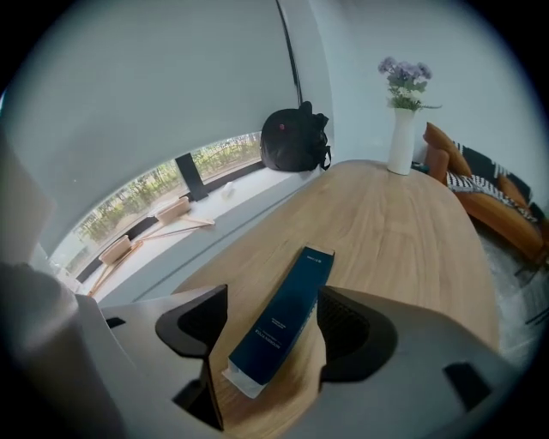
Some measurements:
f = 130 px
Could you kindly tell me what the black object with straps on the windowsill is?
A backpack
Let me know the depth of the box seen at 282,326. Use mm. Format: JSON
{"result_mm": 118}
What's the range from the camera to the point at 326,301? Use mm. Format: JSON
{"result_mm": 71}
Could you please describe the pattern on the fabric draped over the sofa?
It has black and white stripes, rather like a zebra print.
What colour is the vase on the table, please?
White
How far away from the viewer does the point at 179,146 sit? Use mm. Format: JSON
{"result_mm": 454}
What's the z-distance of the point at 272,339 from the camera? Use mm. Format: JSON
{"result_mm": 109}
